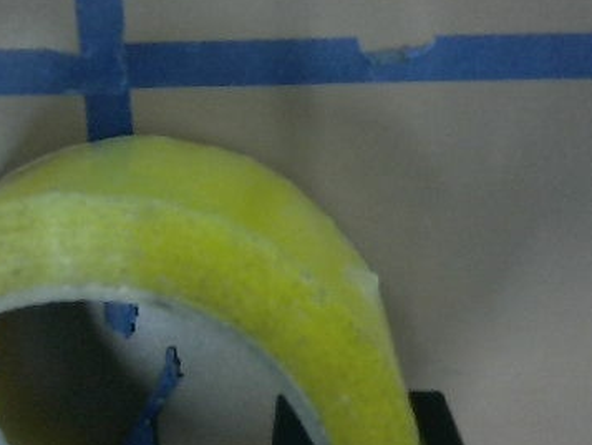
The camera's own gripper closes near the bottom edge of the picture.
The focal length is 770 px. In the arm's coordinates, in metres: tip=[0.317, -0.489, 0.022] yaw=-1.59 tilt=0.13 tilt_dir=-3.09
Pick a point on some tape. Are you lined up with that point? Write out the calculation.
Tape: pixel (174, 228)
Where the gripper would land: (358, 442)
Gap right in the picture: about -0.030 m
Gap up in the picture: about 0.057 m
Picture right, in the arm's axes = (cos(yaw), sin(yaw)) = (cos(-1.59), sin(-1.59)) = (-0.019, -1.000)
Picture up, in the arm's axes = (-sin(yaw), cos(yaw)) = (1.000, -0.019)
Move = gap right * picture right + gap up * picture up = -0.030 * (-0.019, -1.000) + 0.057 * (1.000, -0.019) = (0.058, 0.029) m
New position = tip + move = (0.317, -0.489) + (0.058, 0.029) = (0.375, -0.460) m
Length of the move = sqrt(0.058^2 + 0.029^2) = 0.065 m
Lined up (within 0.02 m)? 0.065 >= 0.02, so no
